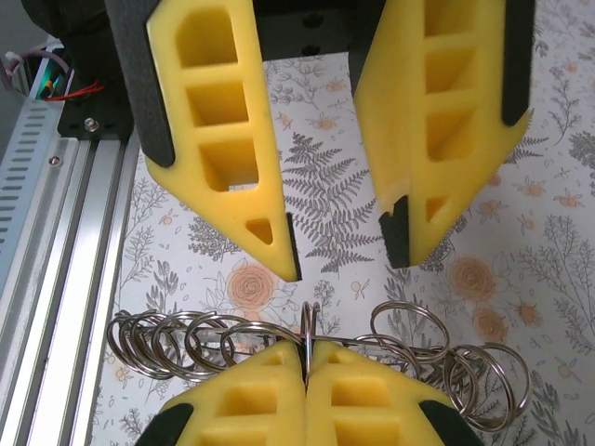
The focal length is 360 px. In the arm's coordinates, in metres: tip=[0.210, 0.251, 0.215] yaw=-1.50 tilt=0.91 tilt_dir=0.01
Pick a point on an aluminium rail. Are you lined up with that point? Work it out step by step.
Aluminium rail: at (56, 232)
Where the gripper would land if it went straight down: (282, 391)
Gap right in the image: about -0.206 m
Gap up in the image: about 0.133 m
Image right, in the arm's axes = (cos(yaw), sin(yaw)) = (cos(-1.50), sin(-1.50)) = (0.071, -0.997)
Image up, in the arm's axes = (-sin(yaw), cos(yaw)) = (0.997, 0.071)
Move = gap right * image right + gap up * image up = -0.206 * (0.071, -0.997) + 0.133 * (0.997, 0.071) = (0.118, 0.215) m
Goal = tip + move = (0.210, 0.251) + (0.118, 0.215) = (0.328, 0.466) m
Distance to move = sqrt(0.118^2 + 0.215^2) = 0.245 m
Lined up (within 0.02 m)? 0.245 >= 0.02, so no
